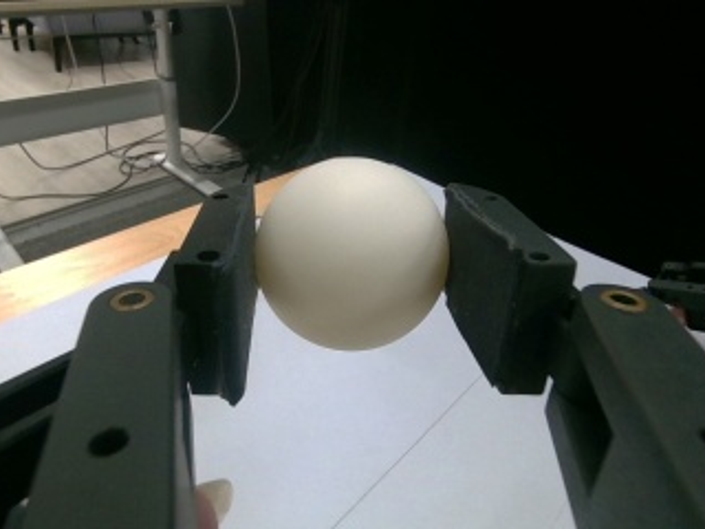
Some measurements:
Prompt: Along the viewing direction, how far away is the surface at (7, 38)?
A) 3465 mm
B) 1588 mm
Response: A) 3465 mm

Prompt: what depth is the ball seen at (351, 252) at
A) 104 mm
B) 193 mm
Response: A) 104 mm

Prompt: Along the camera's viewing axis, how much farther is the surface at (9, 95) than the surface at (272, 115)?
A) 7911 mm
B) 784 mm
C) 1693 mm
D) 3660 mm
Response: B) 784 mm

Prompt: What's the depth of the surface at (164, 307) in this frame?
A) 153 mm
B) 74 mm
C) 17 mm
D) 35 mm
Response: B) 74 mm

